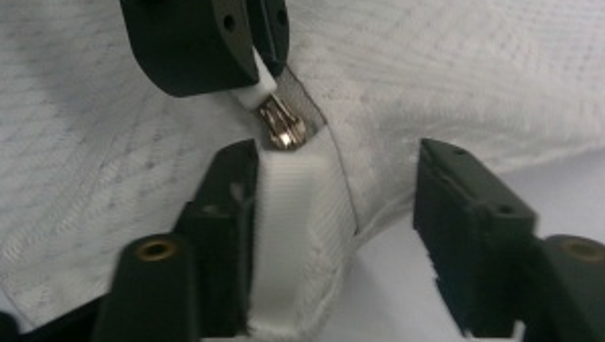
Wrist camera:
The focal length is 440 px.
### How much distance separates the camera from point <1, 235>?
~12.2 cm

### How much distance separates the camera from the metal slider located at <284, 123>?
~12.8 cm

### How much distance separates the camera from point <271, 224>?
~9.4 cm

### How much distance separates the camera from point <475, 330>?
~7.5 cm

### How much distance separates the camera from point <388, 212>?
~13.0 cm

### How much distance separates the camera from point <514, 202>?
~7.5 cm

